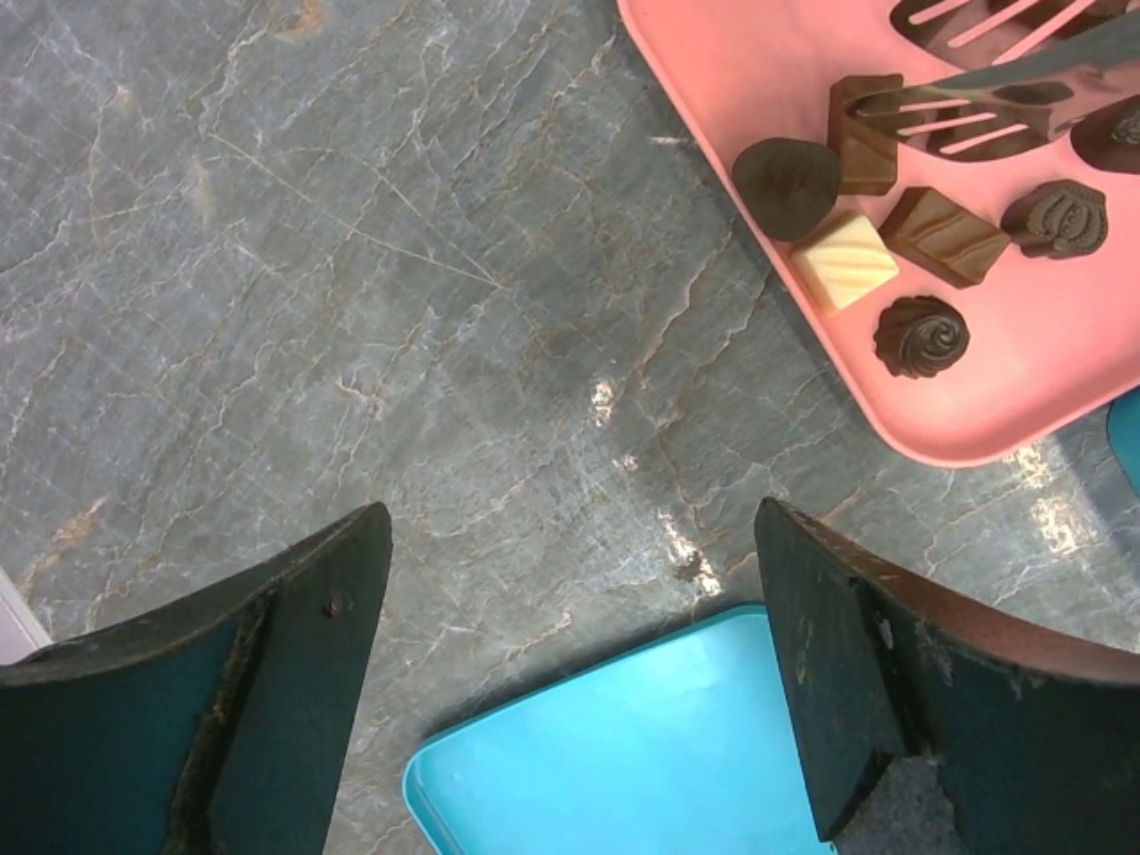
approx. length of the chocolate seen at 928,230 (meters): 0.04
